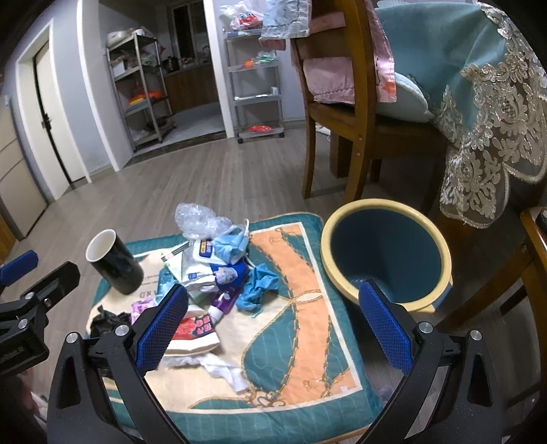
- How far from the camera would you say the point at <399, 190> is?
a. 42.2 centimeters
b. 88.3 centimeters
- b
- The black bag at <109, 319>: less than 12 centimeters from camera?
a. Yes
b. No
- b
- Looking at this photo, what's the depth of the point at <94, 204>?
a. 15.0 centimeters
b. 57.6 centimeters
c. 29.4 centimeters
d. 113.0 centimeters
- d
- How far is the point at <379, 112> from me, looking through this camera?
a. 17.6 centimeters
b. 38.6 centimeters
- b
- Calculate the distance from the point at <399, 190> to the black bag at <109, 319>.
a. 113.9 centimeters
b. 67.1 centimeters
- a
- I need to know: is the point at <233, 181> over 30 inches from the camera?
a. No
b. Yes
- b
